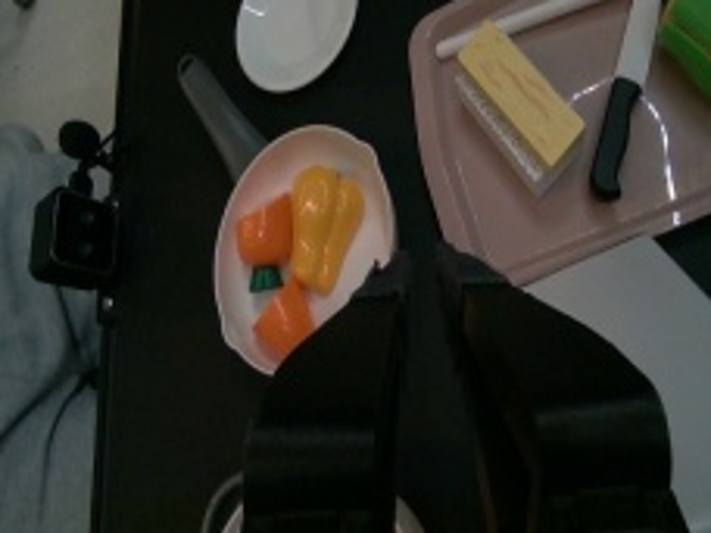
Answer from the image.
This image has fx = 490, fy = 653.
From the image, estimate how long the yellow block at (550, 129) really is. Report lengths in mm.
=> 81
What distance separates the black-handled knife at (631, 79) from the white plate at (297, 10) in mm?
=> 253
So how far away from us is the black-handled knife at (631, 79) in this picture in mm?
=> 281
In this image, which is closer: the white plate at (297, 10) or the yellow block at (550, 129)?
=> yellow block
